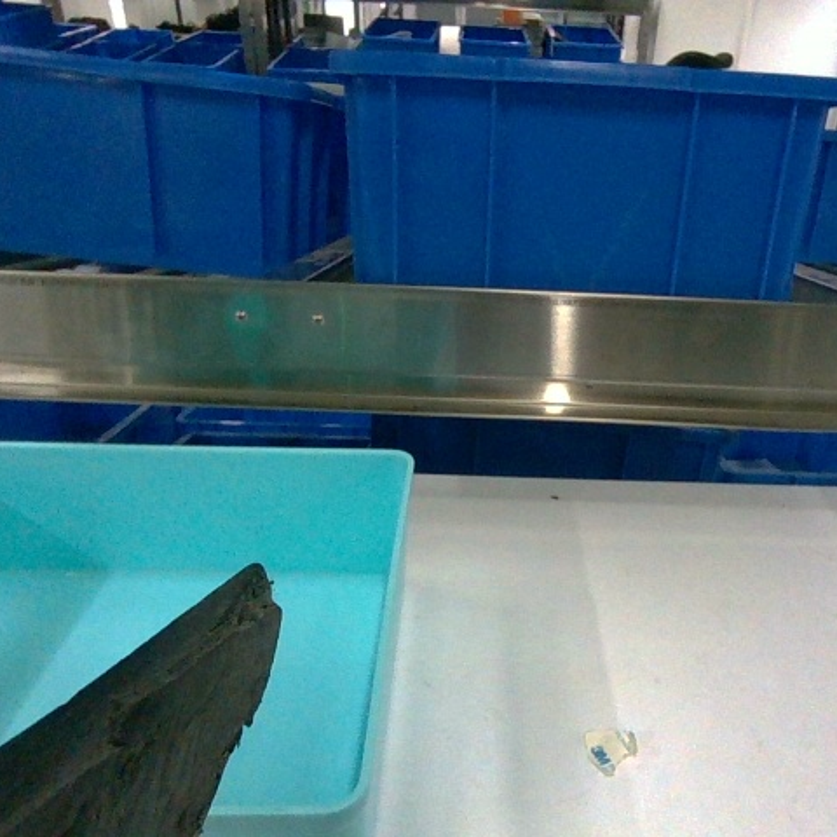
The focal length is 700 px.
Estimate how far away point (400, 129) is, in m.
0.47
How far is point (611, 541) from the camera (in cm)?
54.6
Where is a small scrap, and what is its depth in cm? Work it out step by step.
Pixel: (607, 748)
Opposite edges: (586, 752), (635, 752)
Span in the image = 635 - 586 = 49 px
Real span ~ 2.7 cm
Depth = focal length * real span / span in the image = 700 * 2.7 / 49 = 38.6 cm
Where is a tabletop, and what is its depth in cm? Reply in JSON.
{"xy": [715, 611], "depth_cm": 48.3}
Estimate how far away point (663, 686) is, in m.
0.42
